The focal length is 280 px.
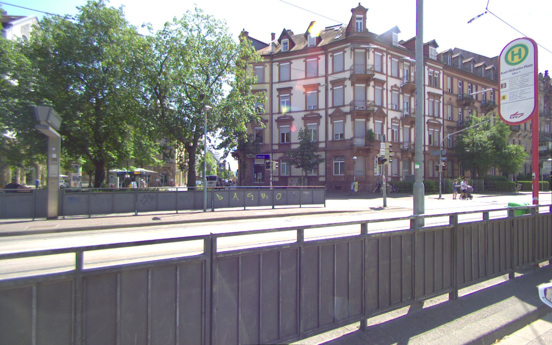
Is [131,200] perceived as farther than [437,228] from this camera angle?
Yes

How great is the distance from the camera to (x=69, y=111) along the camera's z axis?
19159 millimetres

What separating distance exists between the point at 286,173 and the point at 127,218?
25.3m

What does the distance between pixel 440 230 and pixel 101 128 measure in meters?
18.5

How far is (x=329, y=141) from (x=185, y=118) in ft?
55.2

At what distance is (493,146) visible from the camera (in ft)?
110

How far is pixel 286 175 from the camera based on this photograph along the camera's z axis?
33.0 metres

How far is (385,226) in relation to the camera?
8.70 m

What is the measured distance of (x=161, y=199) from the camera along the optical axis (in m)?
10.8

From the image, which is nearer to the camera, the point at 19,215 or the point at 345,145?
the point at 19,215

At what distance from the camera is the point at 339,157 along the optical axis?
102 ft

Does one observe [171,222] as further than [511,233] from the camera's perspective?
Yes

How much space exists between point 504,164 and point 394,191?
1481 centimetres

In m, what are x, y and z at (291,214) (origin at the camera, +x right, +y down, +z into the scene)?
(0.53, 1.52, 11.26)

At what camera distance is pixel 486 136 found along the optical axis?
33.1 m

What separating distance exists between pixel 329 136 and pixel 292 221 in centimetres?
2313

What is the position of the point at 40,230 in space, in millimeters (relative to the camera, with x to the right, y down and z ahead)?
(-6294, 1431, 7497)

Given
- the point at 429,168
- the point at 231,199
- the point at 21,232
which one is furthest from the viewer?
the point at 429,168

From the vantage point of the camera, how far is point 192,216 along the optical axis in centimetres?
951

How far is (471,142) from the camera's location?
32.8 meters

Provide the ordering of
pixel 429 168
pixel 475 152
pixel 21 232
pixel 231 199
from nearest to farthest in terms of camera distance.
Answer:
pixel 21 232 < pixel 231 199 < pixel 475 152 < pixel 429 168

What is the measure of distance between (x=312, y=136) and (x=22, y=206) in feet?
90.7

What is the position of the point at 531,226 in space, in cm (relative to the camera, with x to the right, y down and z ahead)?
(392, 78, 438)
